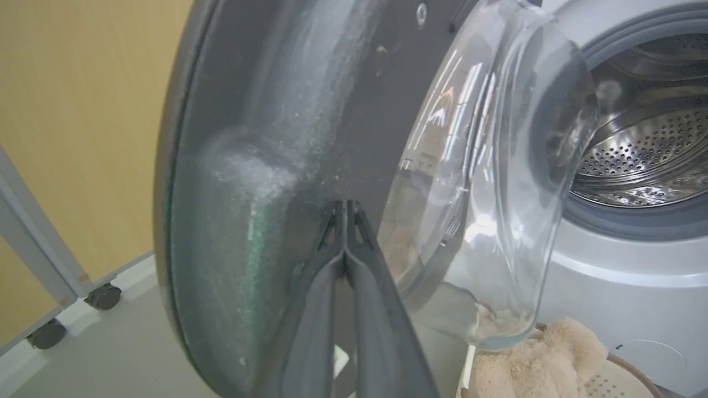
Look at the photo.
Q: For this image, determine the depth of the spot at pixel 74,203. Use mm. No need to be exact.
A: 545 millimetres
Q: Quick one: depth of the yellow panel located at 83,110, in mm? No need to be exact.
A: 488 millimetres
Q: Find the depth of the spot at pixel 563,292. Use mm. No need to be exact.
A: 511 millimetres
